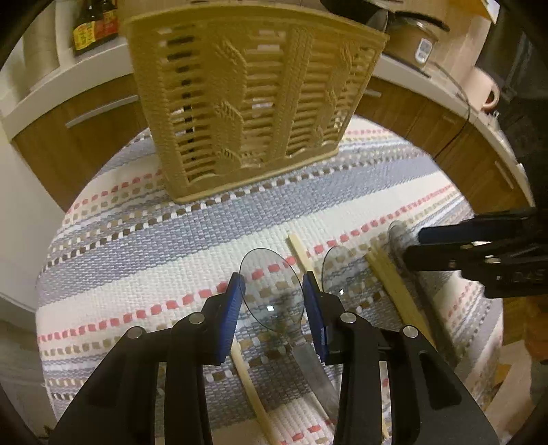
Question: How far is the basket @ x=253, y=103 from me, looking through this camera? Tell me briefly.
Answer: It's about 11.3 cm away.

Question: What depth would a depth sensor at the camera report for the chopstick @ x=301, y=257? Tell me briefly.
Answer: The chopstick @ x=301, y=257 sits about 15.4 cm away.

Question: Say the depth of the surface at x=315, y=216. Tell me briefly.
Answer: 17.3 cm.

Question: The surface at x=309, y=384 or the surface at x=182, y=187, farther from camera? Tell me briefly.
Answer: The surface at x=182, y=187 is the more distant one.

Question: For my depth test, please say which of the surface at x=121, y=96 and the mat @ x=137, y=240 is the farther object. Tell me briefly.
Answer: The surface at x=121, y=96, I'd say.

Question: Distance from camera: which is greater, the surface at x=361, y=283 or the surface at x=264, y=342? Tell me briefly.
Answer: That's the surface at x=361, y=283.

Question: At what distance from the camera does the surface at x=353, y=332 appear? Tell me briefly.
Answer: That's 6.9 cm.

